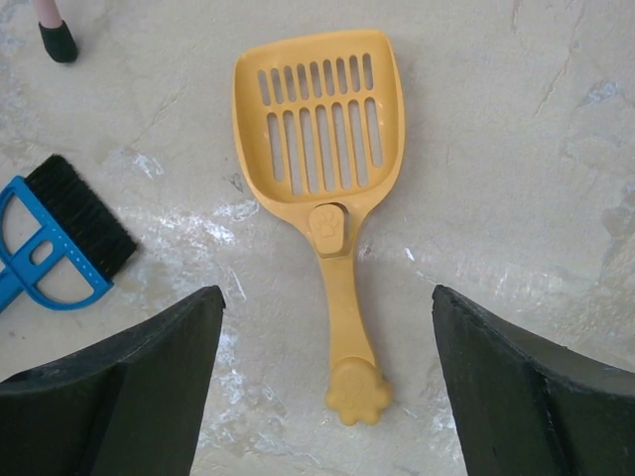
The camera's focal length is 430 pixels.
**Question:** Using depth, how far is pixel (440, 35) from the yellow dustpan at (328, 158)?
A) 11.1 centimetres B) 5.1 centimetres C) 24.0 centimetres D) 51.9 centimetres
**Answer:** A)

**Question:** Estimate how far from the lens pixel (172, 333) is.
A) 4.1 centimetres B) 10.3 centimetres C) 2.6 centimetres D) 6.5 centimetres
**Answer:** B)

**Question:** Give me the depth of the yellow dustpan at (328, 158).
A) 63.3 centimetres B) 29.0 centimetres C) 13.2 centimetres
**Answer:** B)

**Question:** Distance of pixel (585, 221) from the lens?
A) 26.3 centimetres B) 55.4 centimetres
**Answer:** A)

